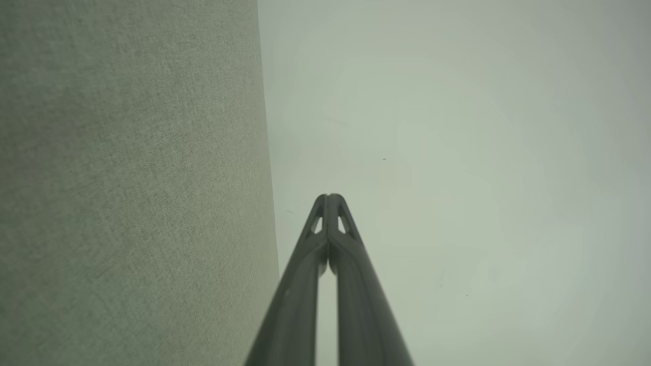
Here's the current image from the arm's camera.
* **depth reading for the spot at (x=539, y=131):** 52 cm
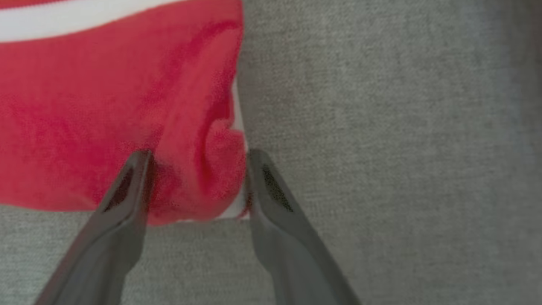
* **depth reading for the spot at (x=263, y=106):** 11 cm
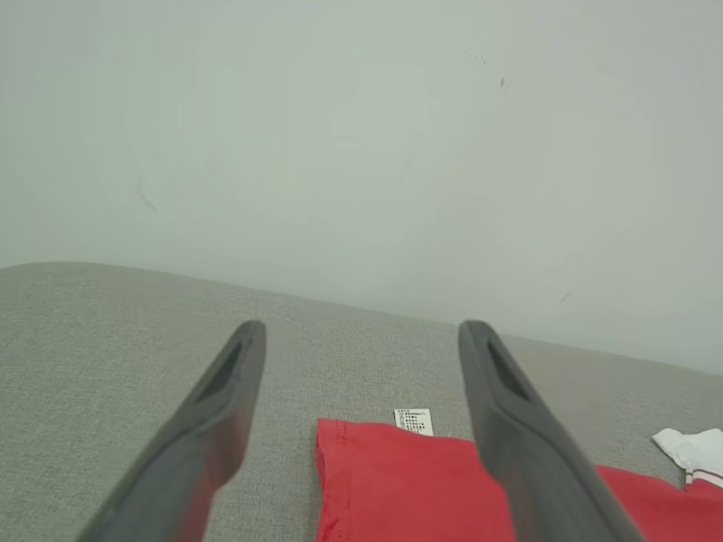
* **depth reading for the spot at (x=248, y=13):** 53 cm
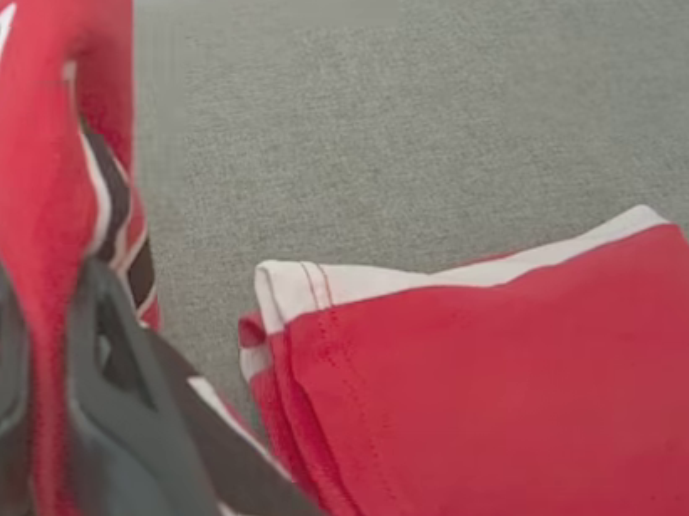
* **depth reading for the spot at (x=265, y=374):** 24 cm
